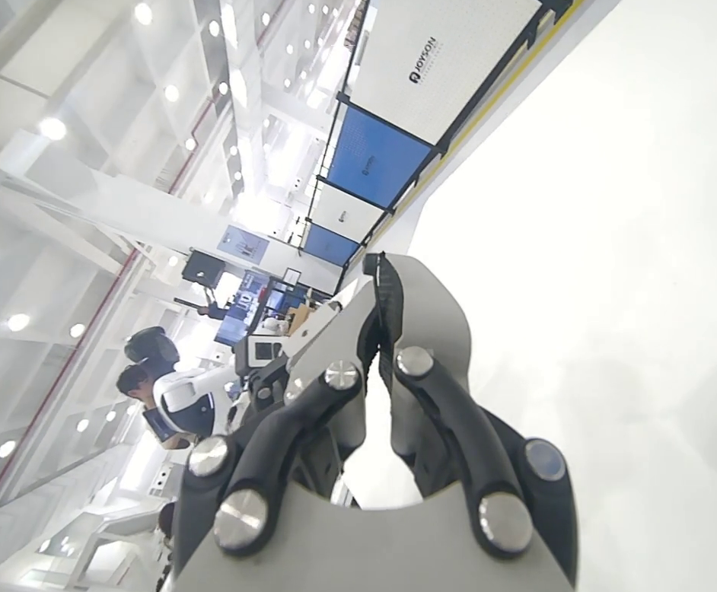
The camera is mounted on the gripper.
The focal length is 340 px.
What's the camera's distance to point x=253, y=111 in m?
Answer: 5.27 metres
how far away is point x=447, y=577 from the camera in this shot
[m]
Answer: 0.05 metres
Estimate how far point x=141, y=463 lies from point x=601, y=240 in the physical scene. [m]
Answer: 7.13 metres
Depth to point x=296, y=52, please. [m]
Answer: 5.19 metres
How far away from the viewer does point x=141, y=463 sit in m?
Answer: 5.91 metres
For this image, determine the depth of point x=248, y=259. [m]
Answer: 4.32 metres
